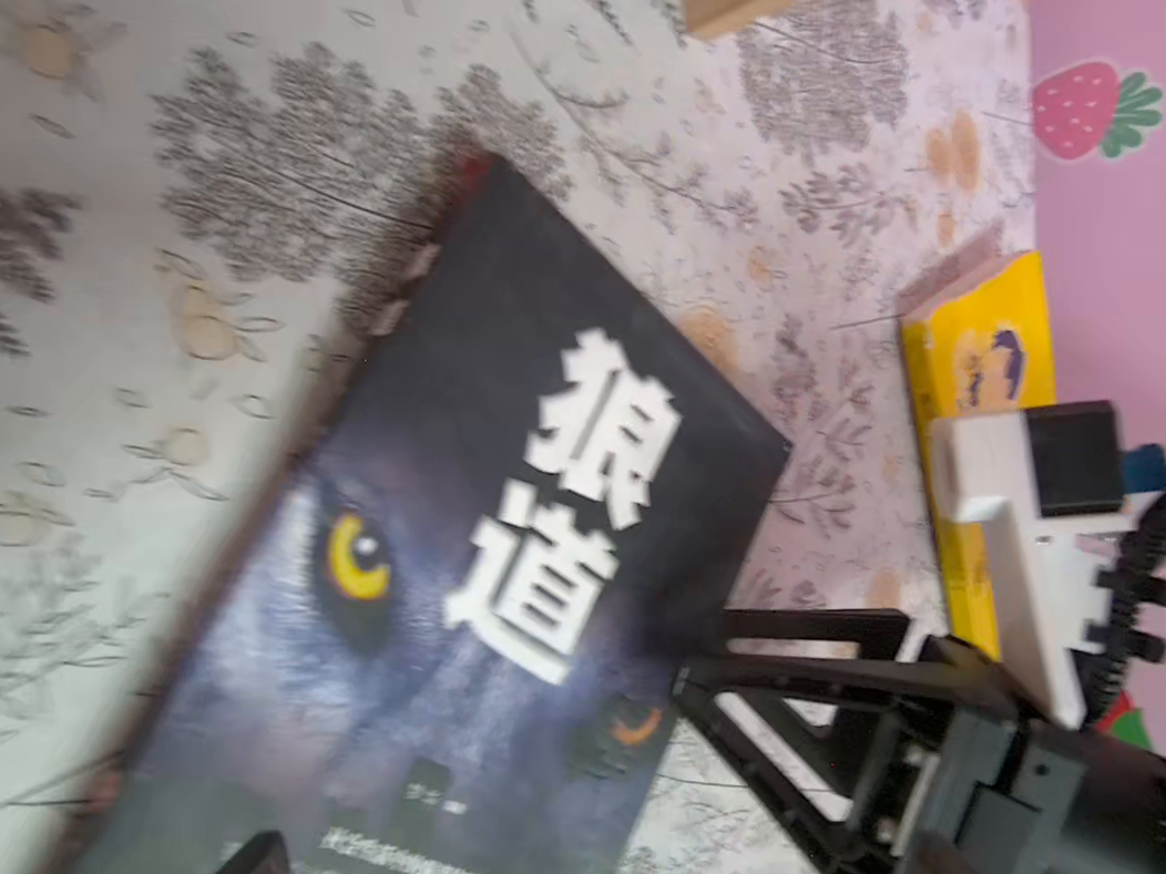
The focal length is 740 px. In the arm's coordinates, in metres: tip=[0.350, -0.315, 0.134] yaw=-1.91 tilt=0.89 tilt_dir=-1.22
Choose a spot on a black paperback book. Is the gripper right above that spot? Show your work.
Black paperback book: at (466, 604)
Going straight down, the gripper lands at: (269, 679)
Error right in the image ≈ 0.052 m
Error up in the image ≈ 0.012 m
Image right, in the arm's axes = (cos(yaw), sin(yaw)) = (cos(-1.91), sin(-1.91)) = (-0.333, -0.943)
Image up, in the arm's axes = (-sin(yaw), cos(yaw)) = (0.943, -0.333)
Move = error right × image right + error up × image up = 0.052 × (-0.333, -0.943) + 0.012 × (0.943, -0.333) = (-0.006, -0.053) m
Target = tip + move = (0.350, -0.315) + (-0.006, -0.053) = (0.344, -0.368) m
Distance to move = √((-0.006)² + (-0.053)²) = 0.053 m
Lined up (within 0.02 m)? 0.053 ≥ 0.02, so no
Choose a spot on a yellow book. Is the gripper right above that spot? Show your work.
Yellow book: at (975, 332)
Going straight down, the gripper lands at: (269, 679)
Error right in the image ≈ 0.379 m
Error up in the image ≈ 0.123 m
Image right, in the arm's axes = (cos(yaw), sin(yaw)) = (cos(-1.91), sin(-1.91)) = (-0.333, -0.943)
Image up, in the arm's axes = (-sin(yaw), cos(yaw)) = (0.943, -0.333)
Move = error right × image right + error up × image up = 0.379 × (-0.333, -0.943) + 0.123 × (0.943, -0.333) = (-0.010, -0.398) m
Target = tip + move = (0.350, -0.315) + (-0.010, -0.398) = (0.340, -0.713) m
Distance to move = √((-0.010)² + (-0.398)²) = 0.398 m
Lined up (within 0.02 m)? 0.398 ≥ 0.02, so no
